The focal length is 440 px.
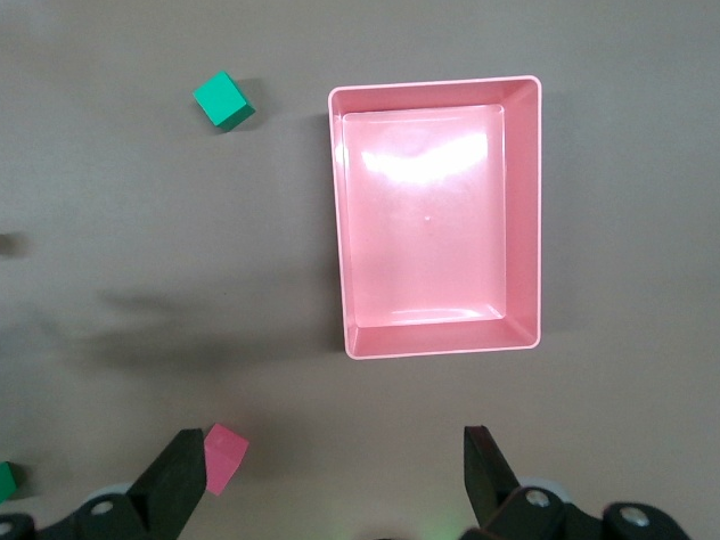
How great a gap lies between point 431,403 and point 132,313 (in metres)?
0.467

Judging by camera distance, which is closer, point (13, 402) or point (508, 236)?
point (508, 236)

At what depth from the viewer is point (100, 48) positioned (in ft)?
1.903

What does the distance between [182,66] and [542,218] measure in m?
0.530

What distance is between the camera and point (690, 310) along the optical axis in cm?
63.7

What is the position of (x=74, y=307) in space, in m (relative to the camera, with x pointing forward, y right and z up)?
(0.650, -0.422, -0.055)

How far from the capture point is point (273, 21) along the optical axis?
57.1 centimetres

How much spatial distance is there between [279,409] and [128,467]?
26.9cm

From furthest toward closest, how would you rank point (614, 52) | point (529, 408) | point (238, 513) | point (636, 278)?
point (238, 513)
point (529, 408)
point (636, 278)
point (614, 52)

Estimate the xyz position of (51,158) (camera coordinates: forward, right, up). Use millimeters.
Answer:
(609, -426, 154)

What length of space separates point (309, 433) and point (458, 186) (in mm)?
435

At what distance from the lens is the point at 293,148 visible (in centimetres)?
60.2

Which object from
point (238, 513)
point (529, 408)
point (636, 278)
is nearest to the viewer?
point (636, 278)

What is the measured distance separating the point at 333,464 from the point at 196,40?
644mm

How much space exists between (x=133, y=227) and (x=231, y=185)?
155 millimetres

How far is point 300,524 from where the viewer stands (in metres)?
0.717

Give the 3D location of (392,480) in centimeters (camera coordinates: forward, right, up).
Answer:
(69.9, 5.2, -33.6)

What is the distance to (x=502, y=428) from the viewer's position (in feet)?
2.227

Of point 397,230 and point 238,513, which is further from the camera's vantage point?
point 238,513

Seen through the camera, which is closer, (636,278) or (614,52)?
(614,52)

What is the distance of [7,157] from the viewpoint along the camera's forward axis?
609 mm

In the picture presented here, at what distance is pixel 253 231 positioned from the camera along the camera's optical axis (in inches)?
24.59

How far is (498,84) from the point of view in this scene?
52.3 cm
